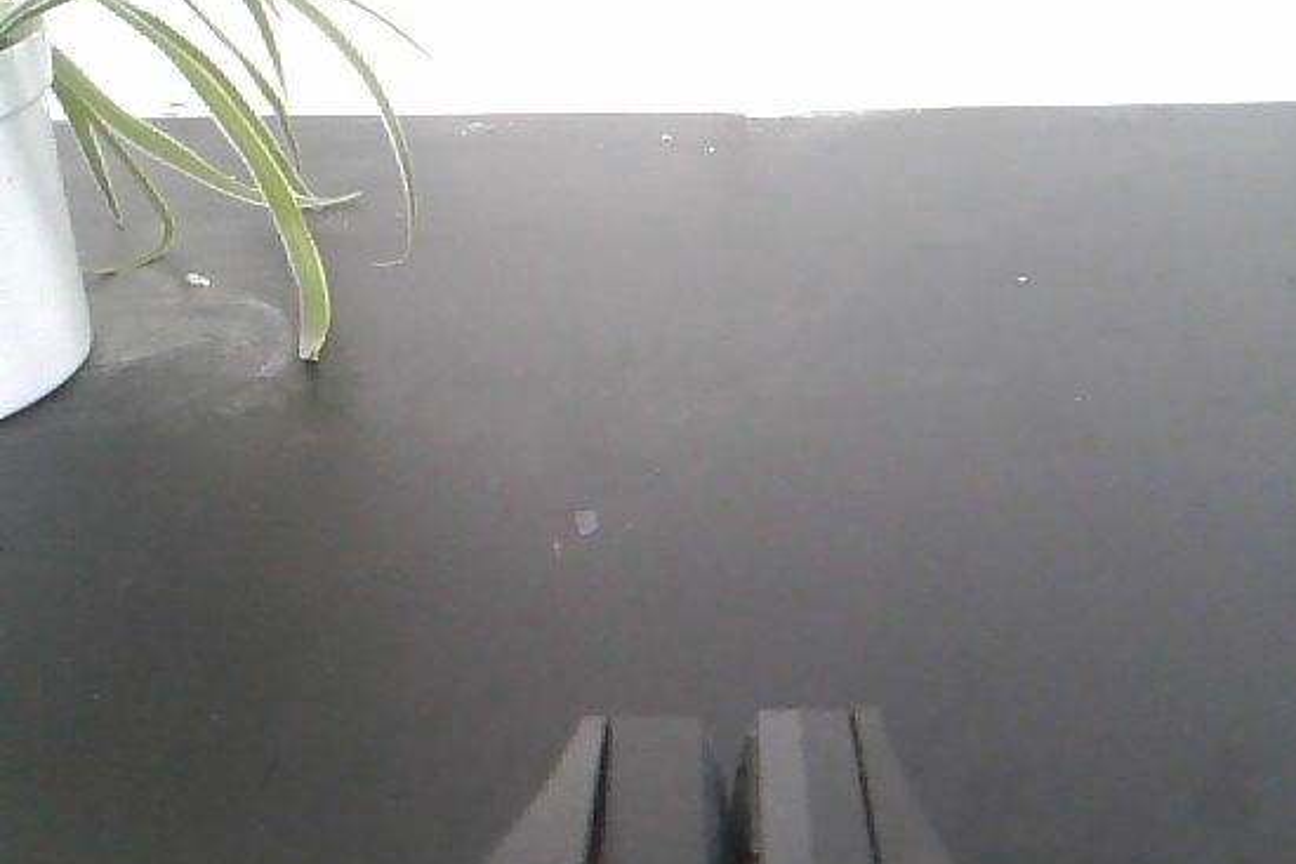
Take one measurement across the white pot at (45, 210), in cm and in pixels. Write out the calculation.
Actual size ≈ 13.4 cm
Opposite edges: (45, 41), (45, 394)
Size in pixels = 394 - 41 = 353 px
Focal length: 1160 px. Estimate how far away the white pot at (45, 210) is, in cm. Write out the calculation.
Distance from the camera = focal length * actual size / size in pixels = 1160 * 13.4 / 353 = 44.0 cm
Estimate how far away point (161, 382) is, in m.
0.48
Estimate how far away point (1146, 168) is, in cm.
68.3
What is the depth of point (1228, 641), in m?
0.34
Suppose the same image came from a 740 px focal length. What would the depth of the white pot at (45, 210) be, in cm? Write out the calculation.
Distance from the camera = focal length * actual size / size in pixels = 740 * 13.4 / 353 = 28.1 cm
